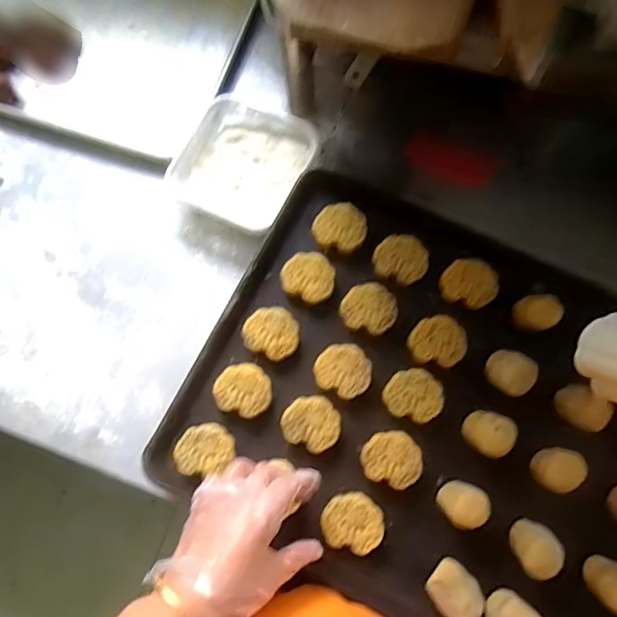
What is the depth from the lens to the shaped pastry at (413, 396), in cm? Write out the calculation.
Edges: (381, 396), (444, 396)
Actual size parallel to the image plane ≈ 6.9 cm
Apparent size = 444 − 381 = 63 px
Focal length ≈ 510 px
Distance = focal length × actual size ÷ apparent size = 510 × 6.9 ÷ 63 = 55.9 cm
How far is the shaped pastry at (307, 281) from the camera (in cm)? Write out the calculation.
Edges: (279, 277), (335, 277)
Actual size parallel to the image plane ≈ 6.3 cm
Apparent size = 335 − 279 = 56 px
Distance = focal length × actual size ÷ apparent size = 510 × 6.3 ÷ 56 = 57.4 cm
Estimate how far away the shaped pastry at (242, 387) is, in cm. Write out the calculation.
Edges: (212, 391), (272, 391)
Actual size parallel to the image plane ≈ 6.5 cm
Apparent size = 272 − 212 = 60 px
Distance = focal length × actual size ÷ apparent size = 510 × 6.5 ÷ 60 = 55.2 cm
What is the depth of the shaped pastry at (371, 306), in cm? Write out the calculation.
Edges: (338, 309), (397, 309)
Actual size parallel to the image plane ≈ 6.8 cm
Apparent size = 397 − 338 = 59 px
Distance = focal length × actual size ÷ apparent size = 510 × 6.8 ÷ 59 = 58.8 cm
